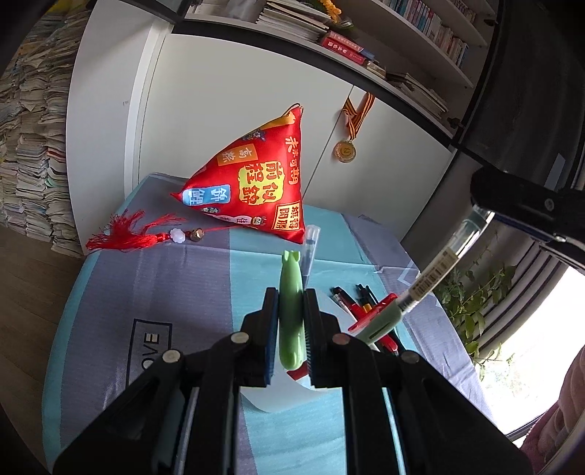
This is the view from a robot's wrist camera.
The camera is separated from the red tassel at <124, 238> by 22 centimeters.
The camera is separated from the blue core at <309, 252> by 14 centimeters.
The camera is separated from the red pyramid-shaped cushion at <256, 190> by 27 centimeters.
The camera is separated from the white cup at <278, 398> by 12 centimeters.
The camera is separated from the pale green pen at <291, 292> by 12 centimeters.
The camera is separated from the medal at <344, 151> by 61 centimeters.
